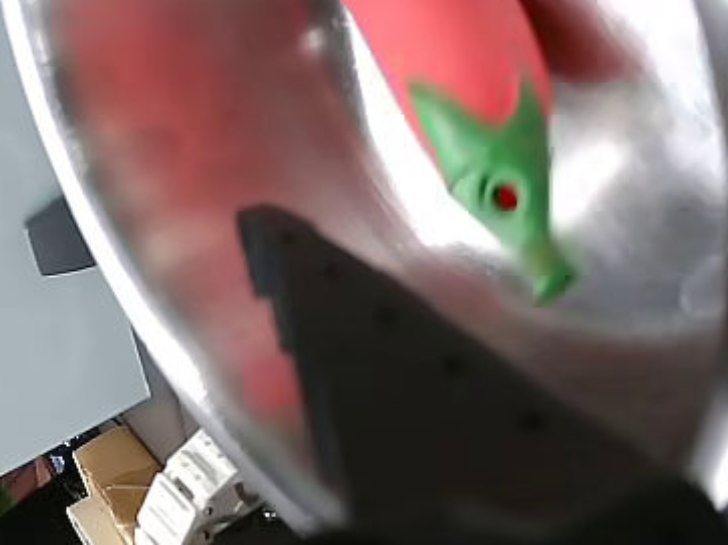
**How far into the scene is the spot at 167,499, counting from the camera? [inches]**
13.2 in

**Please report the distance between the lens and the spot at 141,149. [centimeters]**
23.9 cm

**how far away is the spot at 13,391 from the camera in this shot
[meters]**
0.521 m

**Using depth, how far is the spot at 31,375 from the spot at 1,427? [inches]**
1.7 in

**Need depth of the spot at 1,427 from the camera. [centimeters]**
52.5 cm

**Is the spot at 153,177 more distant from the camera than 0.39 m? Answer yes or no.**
no

